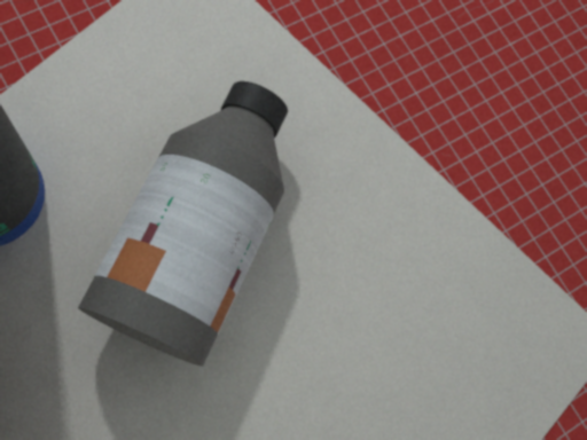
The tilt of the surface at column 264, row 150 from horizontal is 48 degrees.
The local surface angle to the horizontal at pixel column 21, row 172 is 90 degrees.
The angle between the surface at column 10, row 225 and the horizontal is 90 degrees.
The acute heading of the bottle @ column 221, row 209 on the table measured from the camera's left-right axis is 66 degrees.
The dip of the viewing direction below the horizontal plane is 73 degrees.
